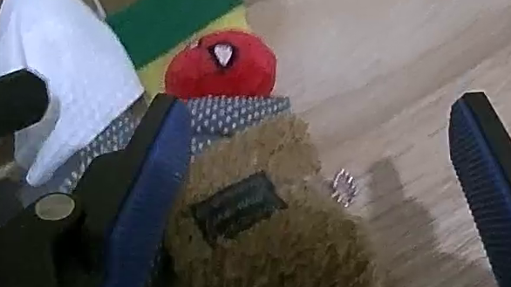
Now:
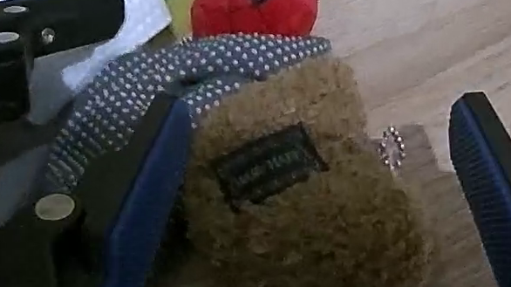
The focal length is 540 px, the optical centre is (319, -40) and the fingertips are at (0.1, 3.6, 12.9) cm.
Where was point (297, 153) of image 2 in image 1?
[261, 195]
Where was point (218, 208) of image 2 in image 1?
[197, 244]
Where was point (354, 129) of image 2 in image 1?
[309, 173]
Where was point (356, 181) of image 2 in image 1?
[310, 215]
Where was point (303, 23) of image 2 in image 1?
[264, 85]
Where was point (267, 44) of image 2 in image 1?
[233, 105]
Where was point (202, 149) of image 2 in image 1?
[182, 196]
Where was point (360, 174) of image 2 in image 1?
[314, 210]
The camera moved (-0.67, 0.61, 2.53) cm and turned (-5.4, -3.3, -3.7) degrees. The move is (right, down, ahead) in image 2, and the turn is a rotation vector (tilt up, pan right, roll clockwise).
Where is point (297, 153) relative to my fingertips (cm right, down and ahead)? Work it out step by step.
Match in image 1: (261, 195)
Lens distortion: too large to triangulate
Depth by eye ≈ 11.9 cm
Right of the camera ≈ -0.5 cm
Down from the camera ≈ 4.5 cm
From the fingertips = (right, down, depth) - fingertips = (-0.5, 4.5, 11.9) - (0.1, 3.6, 12.9) = (-0.6, 0.9, -1.0) cm
Between the fingers? yes
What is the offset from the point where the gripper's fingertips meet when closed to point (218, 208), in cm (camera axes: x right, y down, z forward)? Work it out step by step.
Match in image 1: (197, 244)
Lens distortion: too large to triangulate
Depth by eye ≈ 11.2 cm
Right of the camera ≈ -2.3 cm
Down from the camera ≈ 5.6 cm
From the fingertips = (right, down, depth) - fingertips = (-2.3, 5.6, 11.2) - (0.1, 3.6, 12.9) = (-2.4, 2.0, -1.7) cm
Between the fingers? maybe
